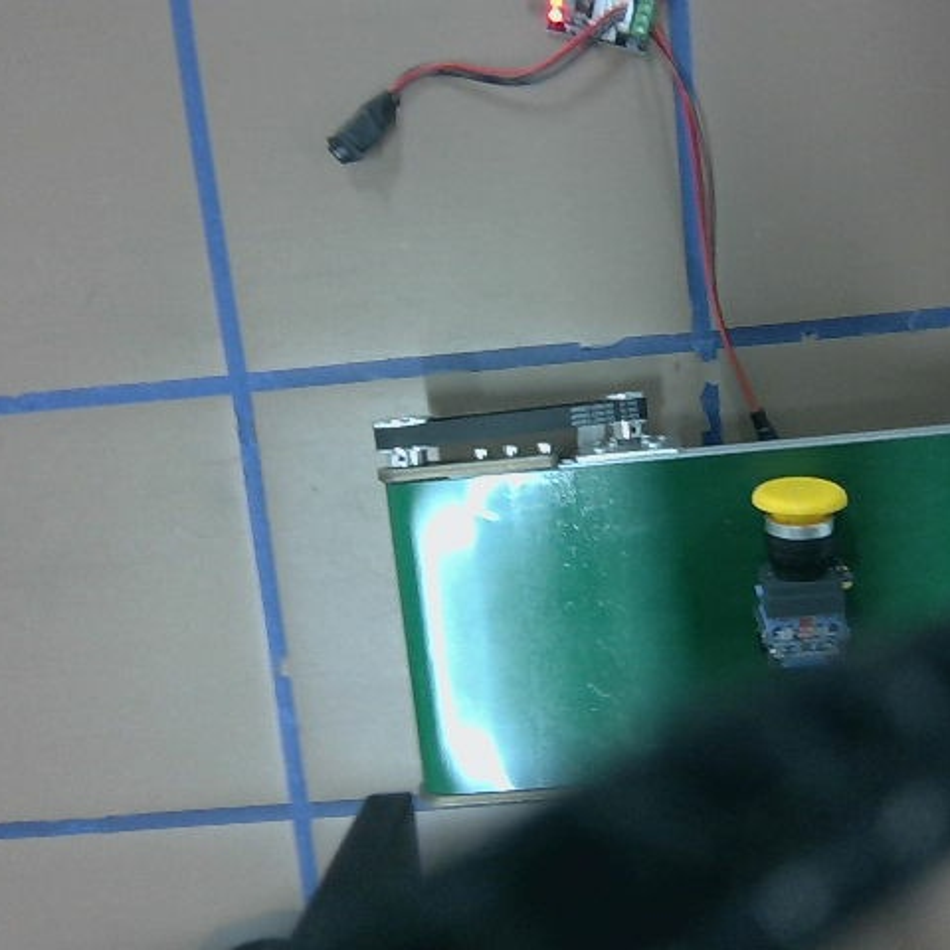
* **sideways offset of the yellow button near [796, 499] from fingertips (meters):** right: 0.06
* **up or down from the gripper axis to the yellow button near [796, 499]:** up
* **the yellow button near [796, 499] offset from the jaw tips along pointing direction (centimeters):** 23
